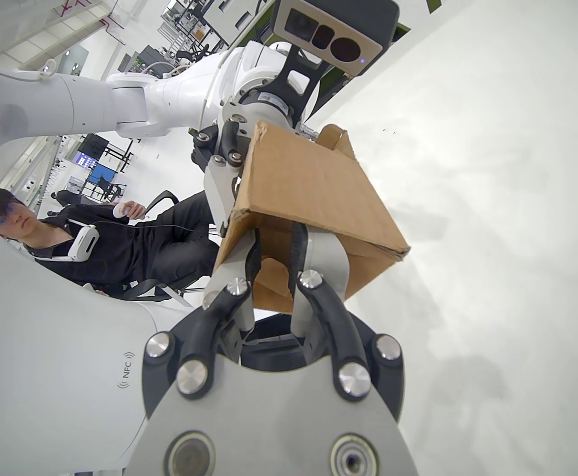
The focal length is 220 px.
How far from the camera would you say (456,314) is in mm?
237

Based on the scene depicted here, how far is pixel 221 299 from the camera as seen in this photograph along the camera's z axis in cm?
7.6

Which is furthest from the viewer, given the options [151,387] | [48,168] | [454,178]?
[48,168]

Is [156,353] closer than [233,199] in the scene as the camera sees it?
Yes

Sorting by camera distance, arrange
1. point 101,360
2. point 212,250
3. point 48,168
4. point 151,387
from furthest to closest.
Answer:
point 48,168 > point 212,250 > point 101,360 > point 151,387

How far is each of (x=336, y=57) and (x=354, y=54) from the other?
1.2cm

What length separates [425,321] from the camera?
258 millimetres

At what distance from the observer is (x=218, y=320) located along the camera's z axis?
0.071 metres

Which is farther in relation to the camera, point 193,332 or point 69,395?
point 69,395

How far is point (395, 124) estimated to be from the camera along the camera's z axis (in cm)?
38.0

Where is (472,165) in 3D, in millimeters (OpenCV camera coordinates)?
(265, -85, 274)

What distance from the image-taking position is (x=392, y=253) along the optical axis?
0.105 m

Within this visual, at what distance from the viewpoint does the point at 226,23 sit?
123.1 centimetres

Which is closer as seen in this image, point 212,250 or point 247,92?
point 247,92

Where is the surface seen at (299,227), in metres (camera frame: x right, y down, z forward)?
(0.009, 0.000, 0.097)

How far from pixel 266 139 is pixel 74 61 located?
5985mm

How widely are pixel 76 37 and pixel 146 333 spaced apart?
595.1 centimetres

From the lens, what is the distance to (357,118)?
1.483 ft

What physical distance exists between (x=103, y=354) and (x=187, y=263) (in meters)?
0.662

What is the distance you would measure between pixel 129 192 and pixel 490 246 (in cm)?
417.1

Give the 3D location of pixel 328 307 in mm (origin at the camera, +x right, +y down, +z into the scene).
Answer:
(17, 27, 73)

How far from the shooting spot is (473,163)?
10.79 inches
